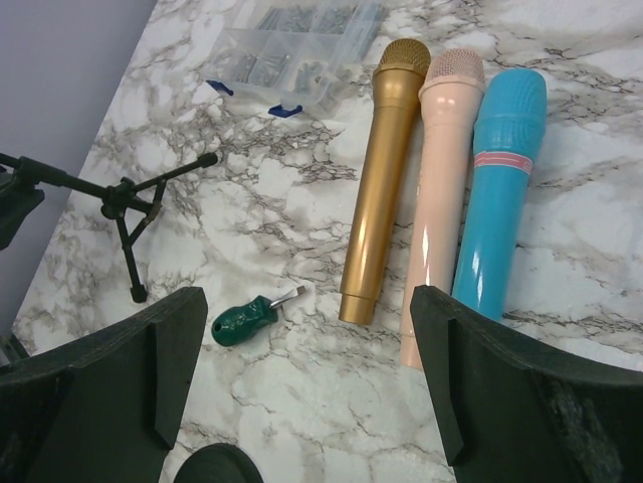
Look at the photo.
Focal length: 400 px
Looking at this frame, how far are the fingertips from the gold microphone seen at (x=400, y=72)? About 0.233 metres from the gold microphone seen at (x=400, y=72).
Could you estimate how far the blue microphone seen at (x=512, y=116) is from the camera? 0.252 metres.
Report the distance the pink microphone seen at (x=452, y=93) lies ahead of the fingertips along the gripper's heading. Close to 0.180 metres.
